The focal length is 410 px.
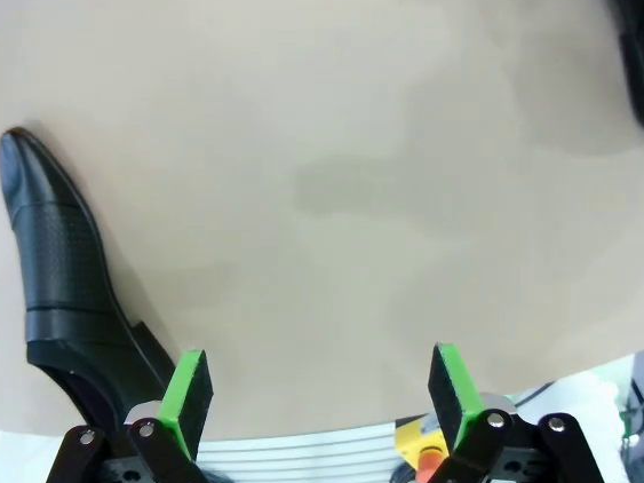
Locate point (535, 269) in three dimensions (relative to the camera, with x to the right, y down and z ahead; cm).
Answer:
(15.2, 2.0, 26.8)

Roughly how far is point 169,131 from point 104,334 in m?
0.16

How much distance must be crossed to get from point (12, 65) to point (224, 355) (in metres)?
0.31

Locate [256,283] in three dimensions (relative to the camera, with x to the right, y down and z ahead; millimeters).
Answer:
(-48, 31, 303)

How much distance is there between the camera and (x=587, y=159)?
9.05 inches

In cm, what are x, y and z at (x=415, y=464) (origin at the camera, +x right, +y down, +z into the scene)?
(12.4, 29.3, 48.4)

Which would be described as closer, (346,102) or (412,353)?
(346,102)

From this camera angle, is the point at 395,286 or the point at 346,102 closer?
the point at 346,102

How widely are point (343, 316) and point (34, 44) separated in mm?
323

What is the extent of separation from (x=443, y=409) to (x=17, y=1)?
386 mm

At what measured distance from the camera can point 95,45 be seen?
238 millimetres

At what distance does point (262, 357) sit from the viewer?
0.34 m

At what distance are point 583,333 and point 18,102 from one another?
1.641 ft

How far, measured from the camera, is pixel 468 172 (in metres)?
0.25

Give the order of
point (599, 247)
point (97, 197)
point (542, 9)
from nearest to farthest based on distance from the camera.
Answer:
point (542, 9) → point (599, 247) → point (97, 197)

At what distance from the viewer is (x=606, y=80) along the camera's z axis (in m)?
0.20

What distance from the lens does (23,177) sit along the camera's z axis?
25.4 centimetres

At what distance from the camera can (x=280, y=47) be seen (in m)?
0.23

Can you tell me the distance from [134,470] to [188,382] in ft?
0.11

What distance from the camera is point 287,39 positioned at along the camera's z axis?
226 millimetres

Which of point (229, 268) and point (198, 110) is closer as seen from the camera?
point (198, 110)

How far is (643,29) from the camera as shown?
0.569ft

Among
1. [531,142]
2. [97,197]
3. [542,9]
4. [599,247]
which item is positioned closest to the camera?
[542,9]
